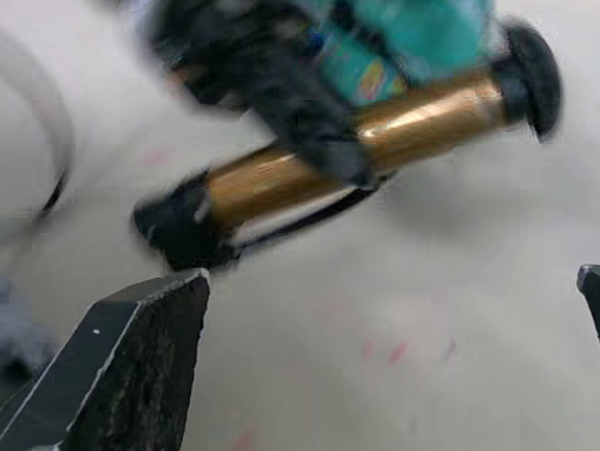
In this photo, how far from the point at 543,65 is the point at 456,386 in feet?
0.55

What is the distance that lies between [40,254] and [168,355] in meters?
0.30

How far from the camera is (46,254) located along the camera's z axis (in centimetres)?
34.5

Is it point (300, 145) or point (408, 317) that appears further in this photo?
point (408, 317)

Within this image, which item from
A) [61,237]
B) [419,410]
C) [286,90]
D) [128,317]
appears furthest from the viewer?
[61,237]

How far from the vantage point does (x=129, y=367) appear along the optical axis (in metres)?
0.07

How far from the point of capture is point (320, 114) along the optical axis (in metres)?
0.20

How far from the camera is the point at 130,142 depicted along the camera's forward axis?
402 mm

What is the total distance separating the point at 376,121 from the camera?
0.691 ft

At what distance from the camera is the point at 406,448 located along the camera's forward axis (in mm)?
263

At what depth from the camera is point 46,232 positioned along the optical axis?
35.5cm

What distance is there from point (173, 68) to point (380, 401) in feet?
0.62

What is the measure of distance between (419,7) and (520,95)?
0.420 feet

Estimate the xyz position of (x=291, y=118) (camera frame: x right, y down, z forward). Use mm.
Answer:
(-3, -39, 201)

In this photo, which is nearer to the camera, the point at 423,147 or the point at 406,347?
the point at 423,147

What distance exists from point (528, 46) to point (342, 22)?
15.4 centimetres

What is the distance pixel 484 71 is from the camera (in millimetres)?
203

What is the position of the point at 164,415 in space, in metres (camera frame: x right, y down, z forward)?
(-0.020, 0.028, 0.079)

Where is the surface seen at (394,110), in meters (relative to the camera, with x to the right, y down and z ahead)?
(0.037, -0.045, 0.210)

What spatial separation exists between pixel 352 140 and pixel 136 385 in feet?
0.49

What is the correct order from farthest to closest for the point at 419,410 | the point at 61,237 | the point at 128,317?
the point at 61,237 > the point at 419,410 > the point at 128,317

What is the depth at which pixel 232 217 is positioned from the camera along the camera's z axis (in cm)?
23.3

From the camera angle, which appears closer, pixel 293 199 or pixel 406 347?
pixel 293 199
